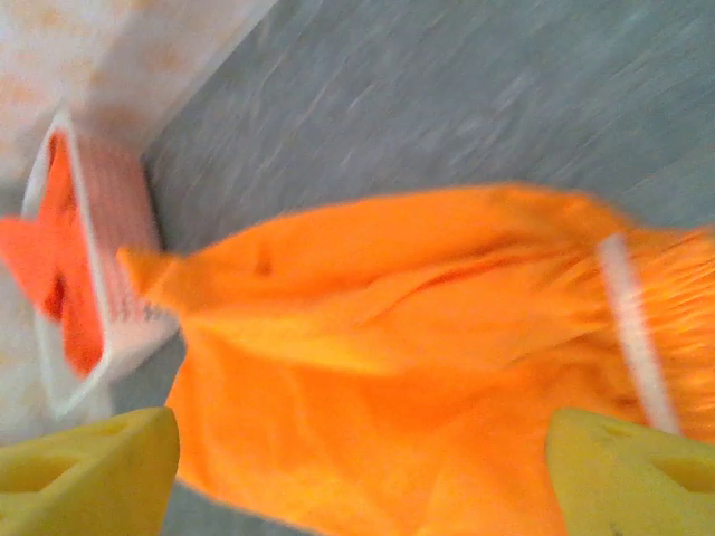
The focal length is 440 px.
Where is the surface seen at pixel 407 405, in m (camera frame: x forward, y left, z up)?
(0.289, -0.030, -0.094)

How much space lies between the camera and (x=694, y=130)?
0.21 m

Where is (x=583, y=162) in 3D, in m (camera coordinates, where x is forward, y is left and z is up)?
(0.248, -0.127, 0.058)

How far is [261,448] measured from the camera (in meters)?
0.38

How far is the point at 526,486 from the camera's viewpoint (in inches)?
9.04

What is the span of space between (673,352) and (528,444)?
0.311 feet

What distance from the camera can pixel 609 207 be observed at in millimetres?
240

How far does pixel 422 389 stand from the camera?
11.13 inches

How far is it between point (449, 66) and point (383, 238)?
12.9 cm

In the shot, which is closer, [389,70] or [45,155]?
[389,70]

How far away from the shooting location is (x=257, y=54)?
0.45m

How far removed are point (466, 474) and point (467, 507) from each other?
1.9cm

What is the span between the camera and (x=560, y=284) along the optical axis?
0.18 metres

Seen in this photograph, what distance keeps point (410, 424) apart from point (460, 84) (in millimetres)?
231

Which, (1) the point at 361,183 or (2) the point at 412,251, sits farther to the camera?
(1) the point at 361,183

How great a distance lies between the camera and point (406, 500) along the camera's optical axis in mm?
282

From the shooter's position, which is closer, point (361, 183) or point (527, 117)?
point (527, 117)

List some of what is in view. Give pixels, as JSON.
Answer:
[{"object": "white strip", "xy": [631, 336]}]
